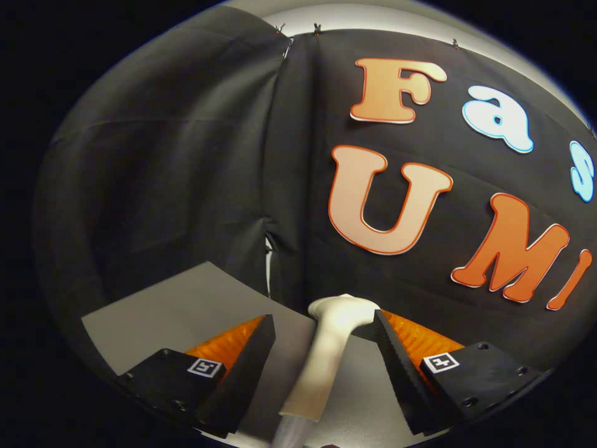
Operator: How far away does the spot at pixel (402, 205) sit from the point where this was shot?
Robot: about 52.1 cm
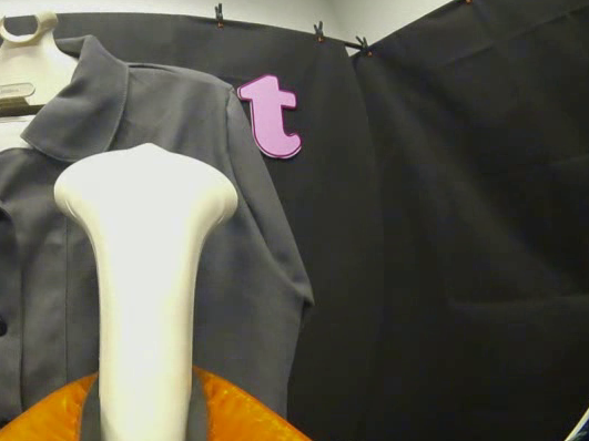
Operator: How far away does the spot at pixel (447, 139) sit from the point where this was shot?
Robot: about 105.8 cm
